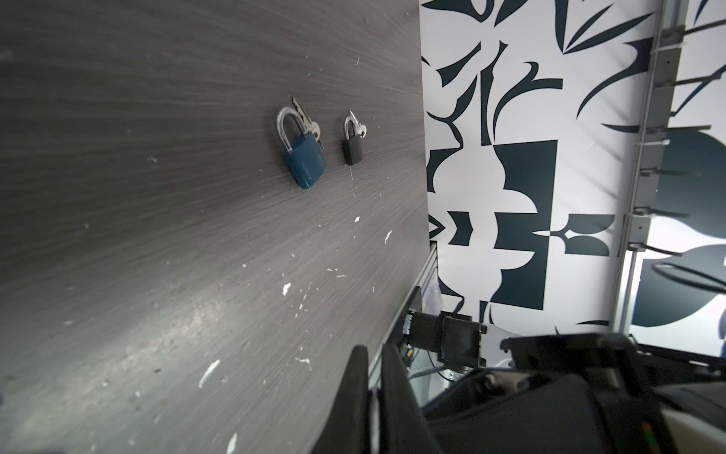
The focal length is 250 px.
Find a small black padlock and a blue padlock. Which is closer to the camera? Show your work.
Small black padlock: at (354, 144), depth: about 30.6 cm
Blue padlock: at (303, 156), depth: about 22.2 cm
Depths: 22.2 < 30.6
Closer: blue padlock
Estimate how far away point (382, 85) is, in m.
0.399
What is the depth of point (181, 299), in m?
0.150
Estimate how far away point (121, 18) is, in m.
0.123
